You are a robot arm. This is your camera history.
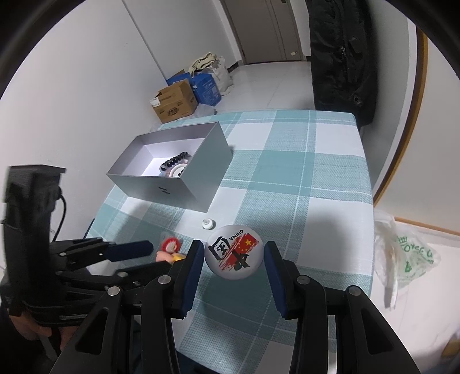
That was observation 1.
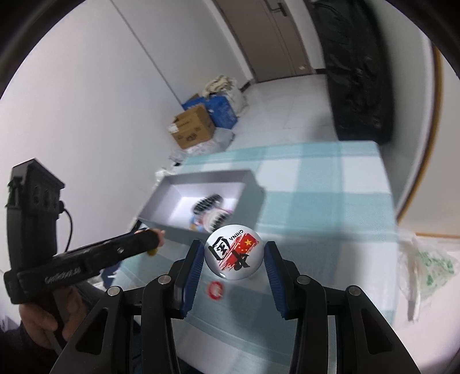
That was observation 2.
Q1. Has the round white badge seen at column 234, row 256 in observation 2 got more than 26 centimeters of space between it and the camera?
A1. No

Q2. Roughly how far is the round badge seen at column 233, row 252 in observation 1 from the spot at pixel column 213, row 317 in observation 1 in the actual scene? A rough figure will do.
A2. Approximately 8 centimeters

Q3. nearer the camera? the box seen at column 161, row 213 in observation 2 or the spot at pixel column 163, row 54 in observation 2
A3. The box seen at column 161, row 213 in observation 2

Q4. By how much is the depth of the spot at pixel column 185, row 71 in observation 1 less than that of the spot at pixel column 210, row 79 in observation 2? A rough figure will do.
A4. 25 centimeters

